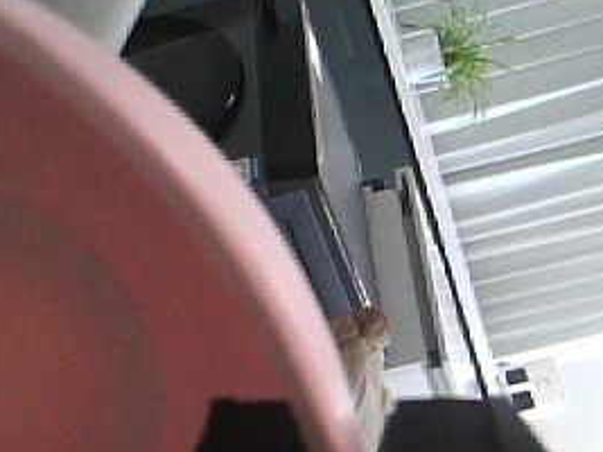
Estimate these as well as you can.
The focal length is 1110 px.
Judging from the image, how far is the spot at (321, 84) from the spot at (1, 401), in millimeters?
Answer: 2076
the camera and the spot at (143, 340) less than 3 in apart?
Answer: No
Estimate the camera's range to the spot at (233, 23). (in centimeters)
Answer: 217
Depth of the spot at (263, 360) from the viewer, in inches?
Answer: 5
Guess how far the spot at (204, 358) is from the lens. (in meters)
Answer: 0.14
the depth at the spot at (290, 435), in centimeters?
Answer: 10
